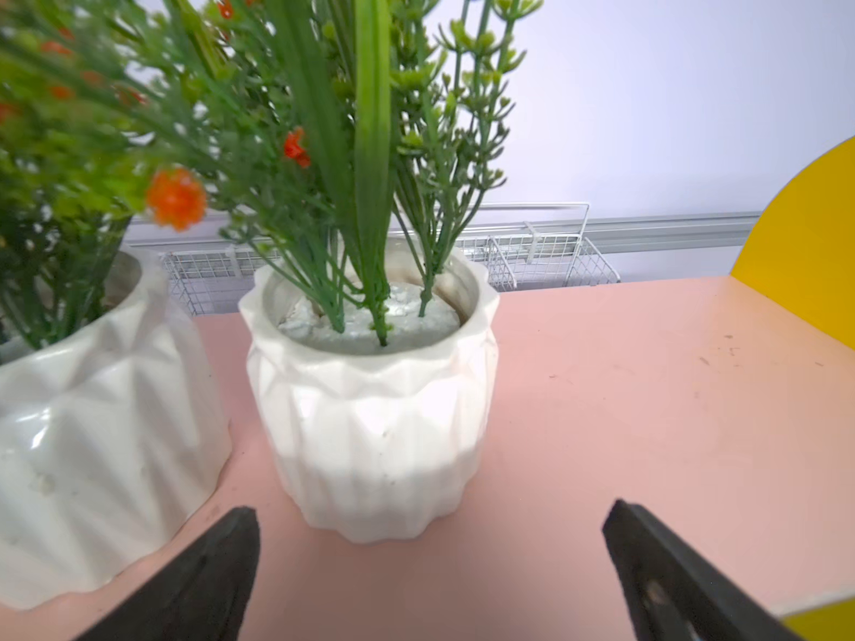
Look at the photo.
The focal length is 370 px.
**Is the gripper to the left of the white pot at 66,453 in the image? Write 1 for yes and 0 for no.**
0

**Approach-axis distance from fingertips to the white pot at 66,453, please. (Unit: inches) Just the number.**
0.4

